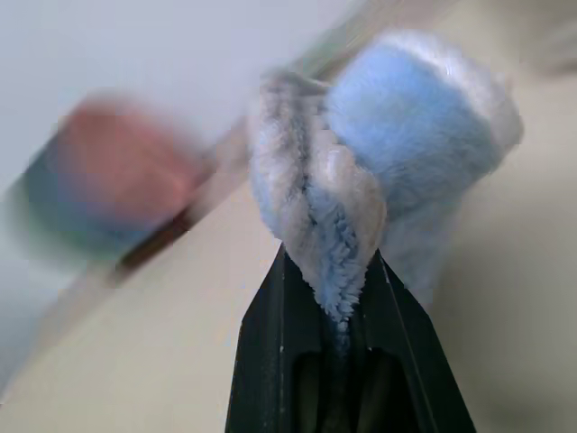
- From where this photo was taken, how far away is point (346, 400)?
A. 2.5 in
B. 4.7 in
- A.
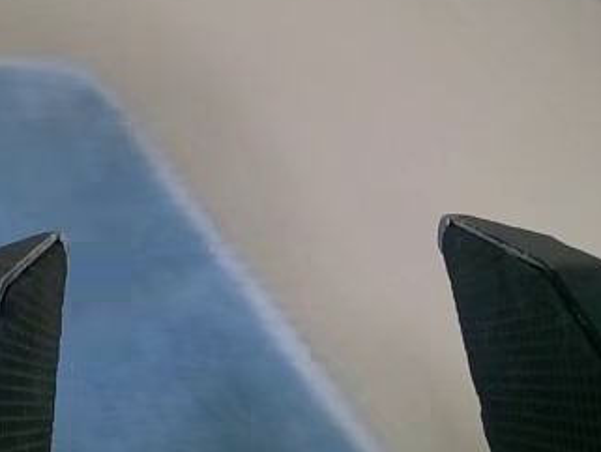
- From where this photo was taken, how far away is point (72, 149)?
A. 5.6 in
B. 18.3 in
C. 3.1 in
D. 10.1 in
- D.
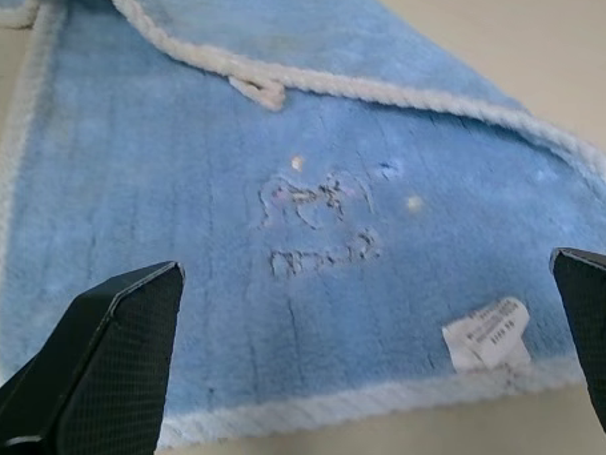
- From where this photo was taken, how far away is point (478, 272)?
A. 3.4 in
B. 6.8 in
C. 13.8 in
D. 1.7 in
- B.
